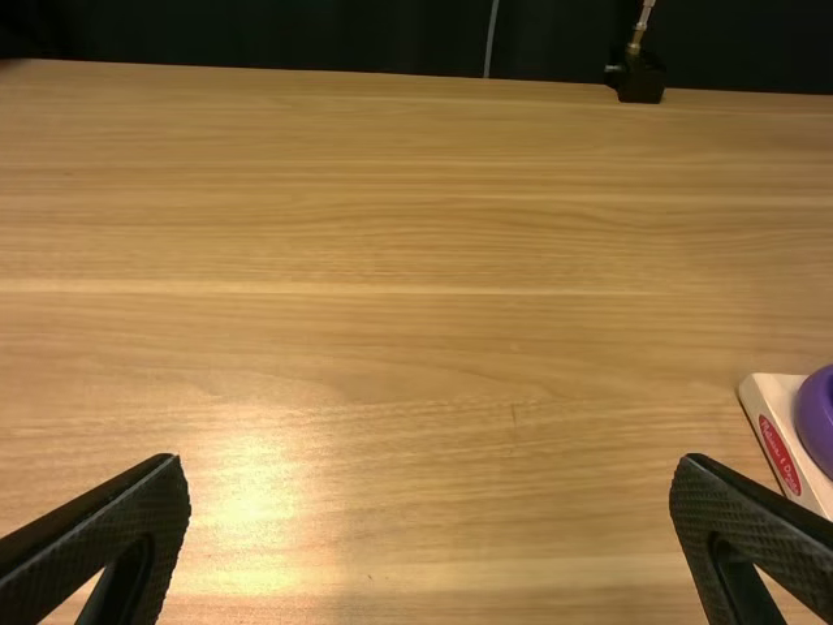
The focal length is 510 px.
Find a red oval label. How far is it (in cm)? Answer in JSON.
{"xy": [778, 456], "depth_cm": 23.0}
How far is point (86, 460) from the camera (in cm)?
21.9
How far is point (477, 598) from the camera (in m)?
0.189
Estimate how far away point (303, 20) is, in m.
0.546
